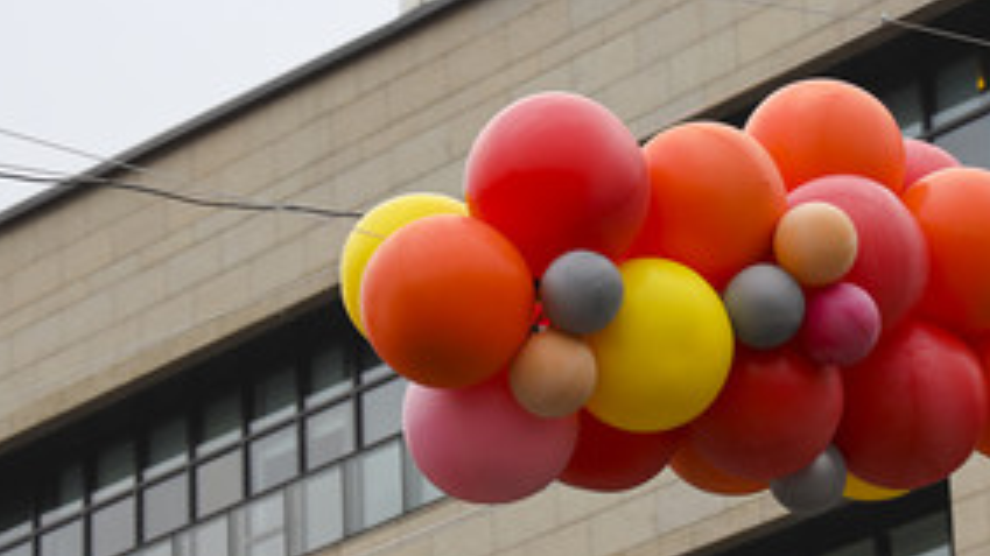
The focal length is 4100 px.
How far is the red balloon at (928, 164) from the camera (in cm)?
1807.8
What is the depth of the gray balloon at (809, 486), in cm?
1690.6
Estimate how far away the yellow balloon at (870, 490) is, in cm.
1759.4
